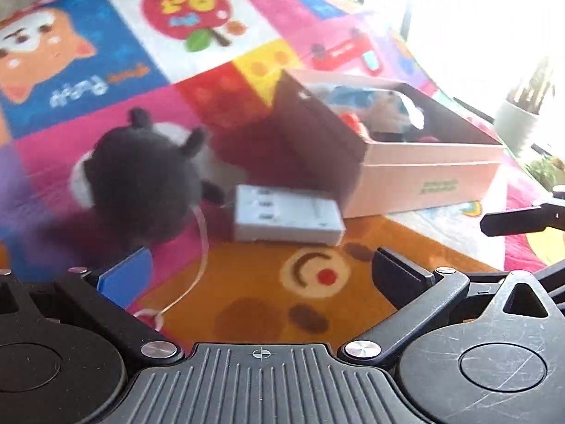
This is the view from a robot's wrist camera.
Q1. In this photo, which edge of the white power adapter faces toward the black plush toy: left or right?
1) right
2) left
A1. 2

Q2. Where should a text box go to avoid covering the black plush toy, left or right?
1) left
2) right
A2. 2

